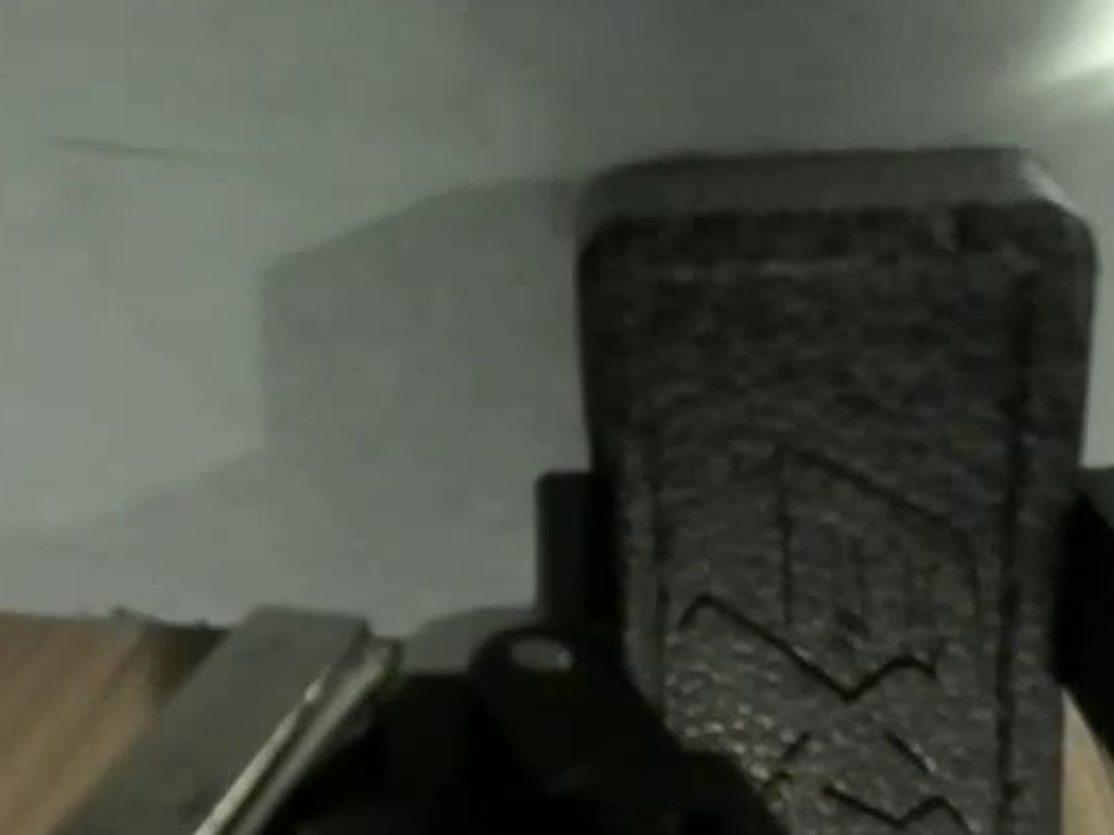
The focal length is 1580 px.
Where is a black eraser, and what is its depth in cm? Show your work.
Position in the image: (839, 323)
Edges: (598, 537), (1061, 528)
Size in the image = sqrt((1061 - 598)**2 + (537 - 528)**2) = 463 px
True size ~ 4.6 cm
Distance from the camera = focal length * true size / size in the image = 1580 * 4.6 / 463 = 15.7 cm
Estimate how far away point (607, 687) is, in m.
0.118
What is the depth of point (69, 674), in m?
0.721
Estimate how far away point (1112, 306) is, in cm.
19.4
